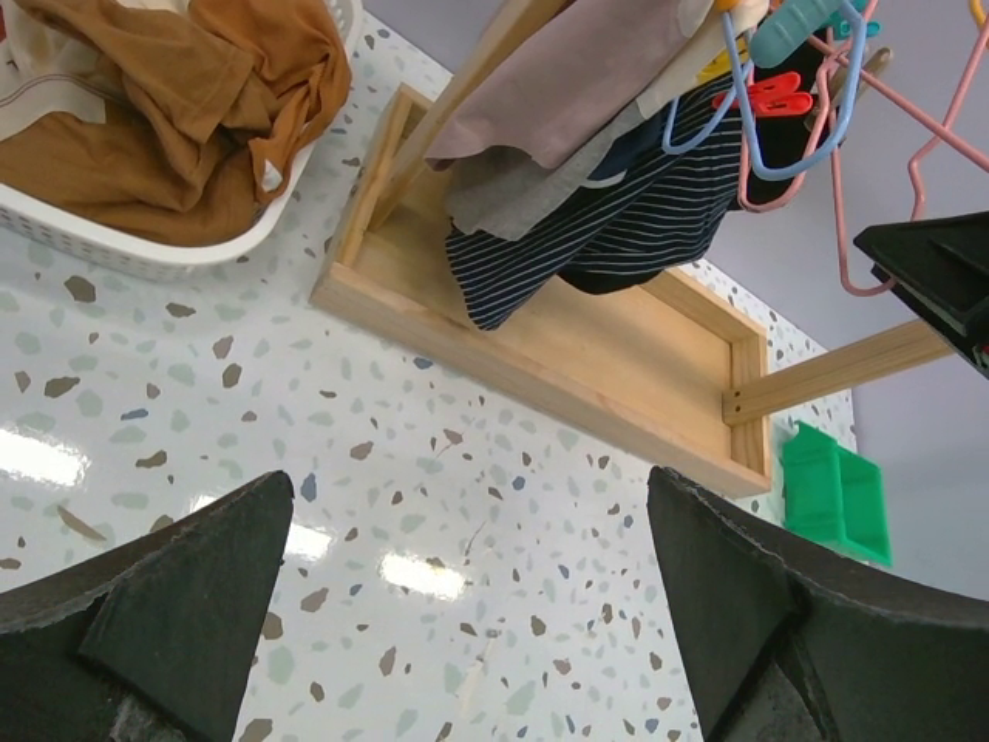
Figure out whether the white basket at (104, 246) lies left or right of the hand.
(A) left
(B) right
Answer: A
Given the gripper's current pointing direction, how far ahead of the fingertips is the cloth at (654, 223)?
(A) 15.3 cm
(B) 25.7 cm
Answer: B
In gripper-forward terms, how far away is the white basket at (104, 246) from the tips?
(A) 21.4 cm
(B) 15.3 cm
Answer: A
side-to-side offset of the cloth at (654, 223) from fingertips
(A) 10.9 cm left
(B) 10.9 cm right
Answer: B
